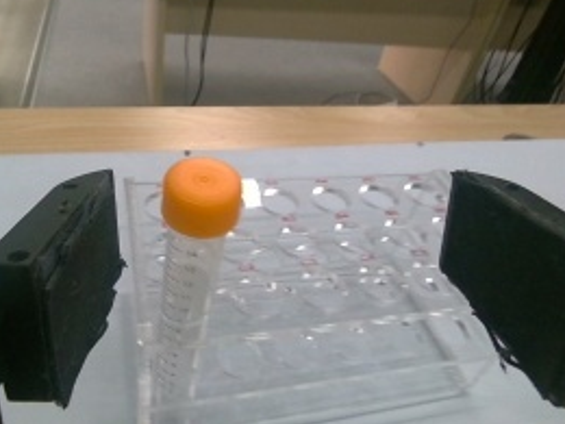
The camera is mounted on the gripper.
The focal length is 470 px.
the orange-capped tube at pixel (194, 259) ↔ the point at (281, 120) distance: 33.2cm
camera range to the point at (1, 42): 190.8cm
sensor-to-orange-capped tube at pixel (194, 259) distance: 12.7cm
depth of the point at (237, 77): 203.1cm
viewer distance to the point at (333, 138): 43.5cm
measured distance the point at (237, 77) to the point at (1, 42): 105.0cm
